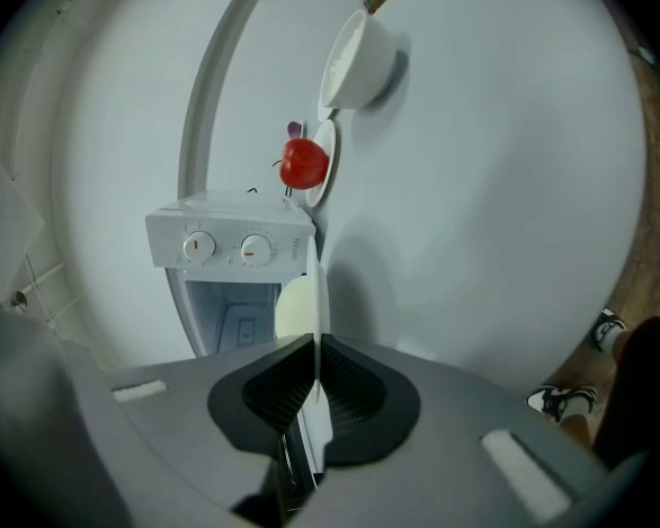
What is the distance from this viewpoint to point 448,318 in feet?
0.251

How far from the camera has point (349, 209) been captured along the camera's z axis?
0.591 ft

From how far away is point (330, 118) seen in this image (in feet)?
0.757

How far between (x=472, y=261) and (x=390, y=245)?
6.2cm

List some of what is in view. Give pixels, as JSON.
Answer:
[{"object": "plate", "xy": [321, 288]}]

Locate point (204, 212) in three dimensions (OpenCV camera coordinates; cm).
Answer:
(-16.5, -6.6, 18.6)

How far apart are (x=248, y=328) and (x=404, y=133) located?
641 millimetres

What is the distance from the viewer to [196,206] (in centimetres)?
20.7

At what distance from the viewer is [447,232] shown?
0.078 metres

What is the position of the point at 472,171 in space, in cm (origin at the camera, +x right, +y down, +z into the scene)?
(6.8, -4.3, 6.1)

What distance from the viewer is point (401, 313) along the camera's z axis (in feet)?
0.359

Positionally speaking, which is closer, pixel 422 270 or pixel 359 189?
pixel 422 270

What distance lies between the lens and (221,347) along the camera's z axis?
16.63 inches

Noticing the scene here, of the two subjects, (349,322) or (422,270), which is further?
(349,322)

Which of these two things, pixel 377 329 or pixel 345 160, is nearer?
pixel 377 329

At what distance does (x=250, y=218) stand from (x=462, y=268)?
8.66 inches

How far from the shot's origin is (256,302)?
2.021ft
